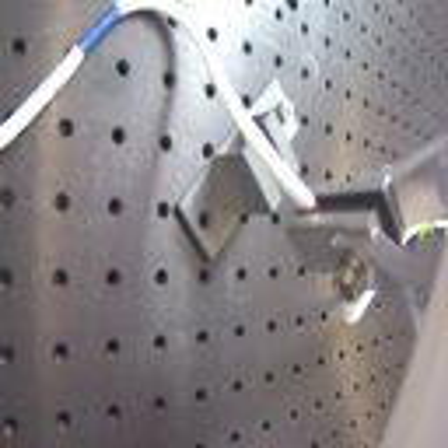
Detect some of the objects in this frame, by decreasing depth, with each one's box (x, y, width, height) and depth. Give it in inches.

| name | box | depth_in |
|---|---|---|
| gray metal bracket | [175, 80, 123, 179] | 7.4 |
| white cable | [0, 46, 84, 104] | 5.3 |

